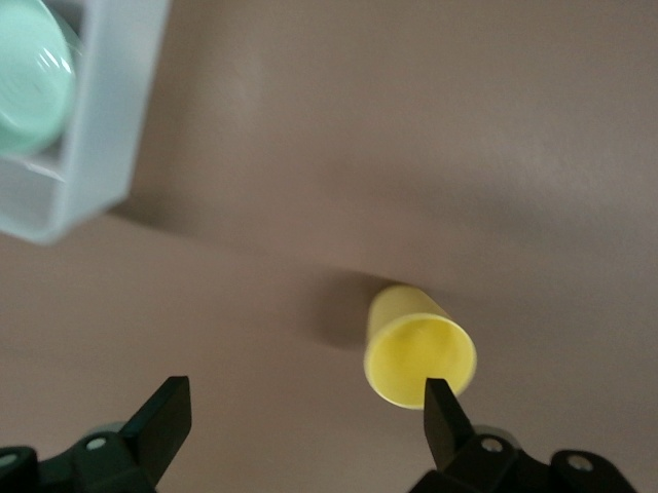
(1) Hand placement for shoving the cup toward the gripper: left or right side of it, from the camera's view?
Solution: Right.
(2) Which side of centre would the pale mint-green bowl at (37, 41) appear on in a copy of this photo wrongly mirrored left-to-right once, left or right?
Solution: Right.
